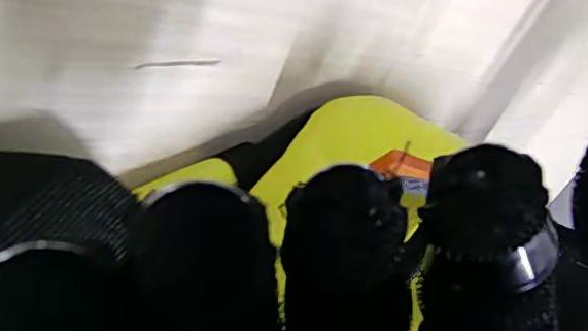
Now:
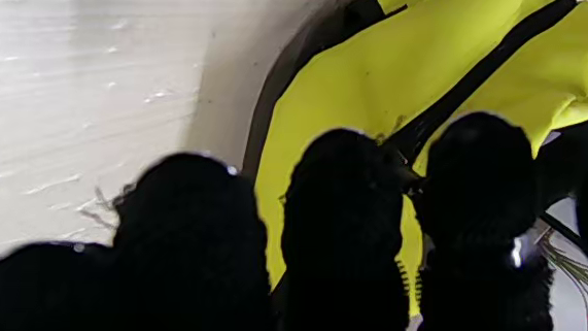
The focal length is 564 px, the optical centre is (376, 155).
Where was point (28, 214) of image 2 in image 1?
out of view
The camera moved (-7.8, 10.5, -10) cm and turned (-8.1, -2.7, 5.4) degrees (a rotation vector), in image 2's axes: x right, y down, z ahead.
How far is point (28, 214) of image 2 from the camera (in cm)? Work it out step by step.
In image 1: out of view, so can't triangulate
Depth by eye ≈ 18.9 cm
